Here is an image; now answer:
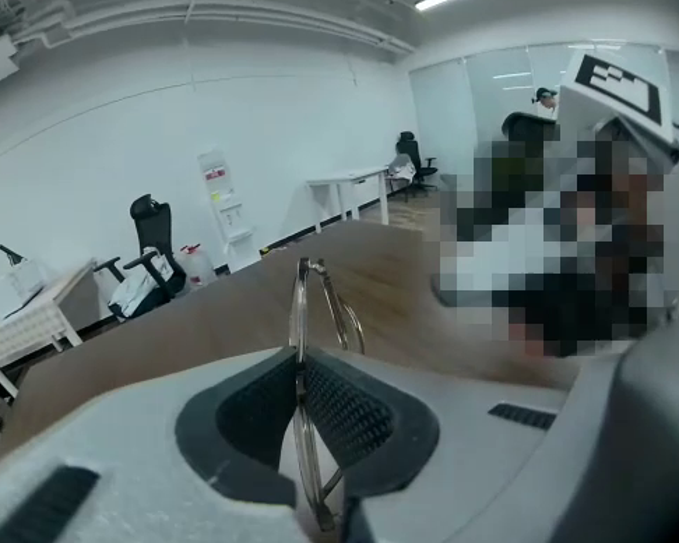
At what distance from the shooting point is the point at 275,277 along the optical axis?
515 mm

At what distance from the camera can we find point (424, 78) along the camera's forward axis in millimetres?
2919

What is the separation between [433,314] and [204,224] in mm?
2248

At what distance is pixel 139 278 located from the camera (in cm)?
110.2

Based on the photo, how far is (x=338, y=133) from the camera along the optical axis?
8.769 feet

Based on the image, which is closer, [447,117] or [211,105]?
[211,105]

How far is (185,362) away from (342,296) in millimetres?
319

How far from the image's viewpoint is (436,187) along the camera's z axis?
12.490 ft

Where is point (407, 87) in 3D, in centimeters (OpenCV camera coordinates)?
(149.1, -348.8, 321.5)

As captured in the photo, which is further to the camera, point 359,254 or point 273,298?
point 359,254

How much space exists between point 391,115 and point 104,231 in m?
4.625

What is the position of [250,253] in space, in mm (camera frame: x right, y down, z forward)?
(-940, -183, 2109)

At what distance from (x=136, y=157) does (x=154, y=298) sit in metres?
1.414

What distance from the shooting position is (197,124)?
1496 mm

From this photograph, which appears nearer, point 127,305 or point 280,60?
point 127,305

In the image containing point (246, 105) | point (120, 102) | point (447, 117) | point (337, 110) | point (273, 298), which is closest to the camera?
point (273, 298)

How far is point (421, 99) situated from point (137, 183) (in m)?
4.672

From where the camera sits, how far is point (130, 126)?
3.510 ft

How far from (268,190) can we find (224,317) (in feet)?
7.275

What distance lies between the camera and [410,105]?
11.361 feet

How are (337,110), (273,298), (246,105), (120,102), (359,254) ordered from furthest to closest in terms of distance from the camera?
(337,110) → (246,105) → (120,102) → (359,254) → (273,298)

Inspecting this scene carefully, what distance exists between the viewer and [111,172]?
1.095m

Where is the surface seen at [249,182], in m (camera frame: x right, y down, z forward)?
(-0.987, -0.997, 2.069)
